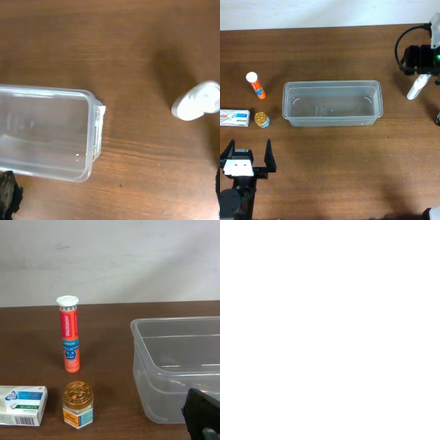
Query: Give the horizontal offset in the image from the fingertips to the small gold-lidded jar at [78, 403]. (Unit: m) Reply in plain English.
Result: From here, 0.014 m left.
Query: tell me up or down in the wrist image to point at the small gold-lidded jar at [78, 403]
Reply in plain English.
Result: Direction: down.
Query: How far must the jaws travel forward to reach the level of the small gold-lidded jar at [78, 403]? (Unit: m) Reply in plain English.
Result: 0.106 m along the approach axis.
